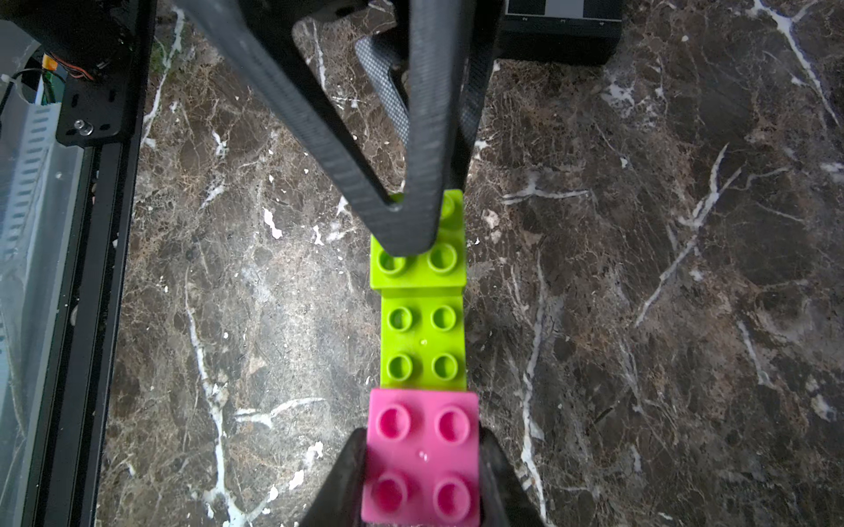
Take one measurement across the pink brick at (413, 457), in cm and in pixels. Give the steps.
True size ≈ 3.0 cm
Opposite edges: (366, 455), (477, 460)
Size in the image = √((477 − 366)² + (460 − 455)²) = 111 px
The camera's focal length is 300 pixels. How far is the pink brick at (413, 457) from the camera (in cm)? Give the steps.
Depth = focal length × true size ÷ size in the image = 300 × 3.0 ÷ 111 = 8.1 cm
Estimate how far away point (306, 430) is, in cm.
22.7
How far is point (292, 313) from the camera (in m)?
0.247
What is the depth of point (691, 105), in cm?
25.8
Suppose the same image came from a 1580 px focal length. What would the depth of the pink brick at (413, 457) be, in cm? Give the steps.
Depth = focal length × true size ÷ size in the image = 1580 × 3.0 ÷ 111 = 42.7 cm
